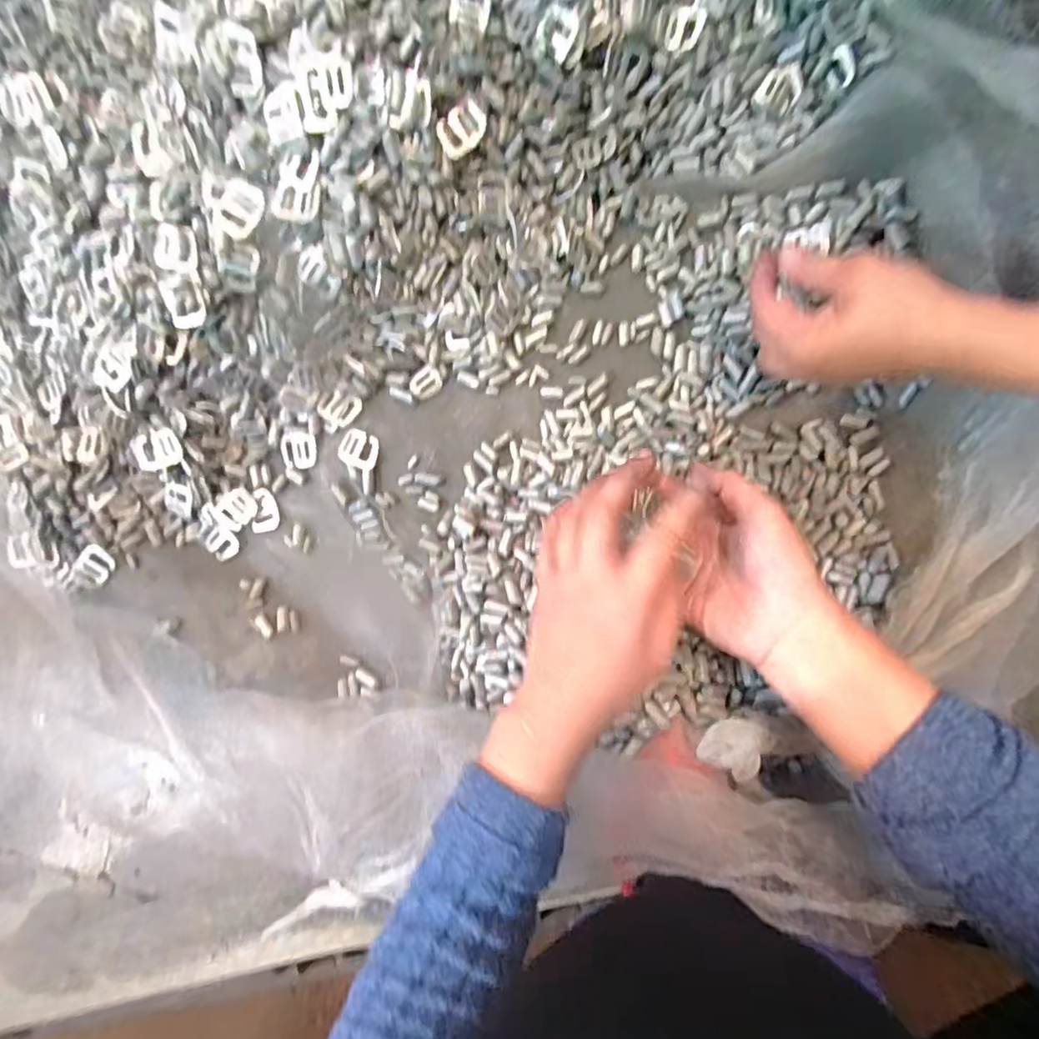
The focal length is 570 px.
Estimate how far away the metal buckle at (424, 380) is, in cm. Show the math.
Endpoints: (411, 394), (440, 372)
True size ≈ 2.9 cm
Size in pixels = √((440 − 411)² + (394 − 372)²) = 36 px
Distance from the camera = focal length × true size ÷ size in pixels = 570 × 2.9 ÷ 36 = 45.9 cm
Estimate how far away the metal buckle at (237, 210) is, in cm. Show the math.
Endpoints: (240, 179), (240, 240)
True size ≈ 4.1 cm
Size in pixels = 240 − 179 = 61 px
Distance from the camera = focal length × true size ÷ size in pixels = 570 × 4.1 ÷ 61 = 38.3 cm
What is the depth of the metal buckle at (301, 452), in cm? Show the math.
Endpoints: (299, 429), (299, 470)
True size ≈ 3.4 cm
Size in pixels = 470 − 429 = 41 px
Distance from the camera = focal length × true size ÷ size in pixels = 570 × 3.4 ÷ 41 = 47.3 cm
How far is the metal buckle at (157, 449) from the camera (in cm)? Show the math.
Endpoints: (134, 459), (179, 439)
True size ≈ 3.9 cm
Size in pixels = √((179 − 134)² + (459 − 439)²) = 49 px
Distance from the camera = focal length × true size ÷ size in pixels = 570 × 3.9 ÷ 49 = 45.4 cm
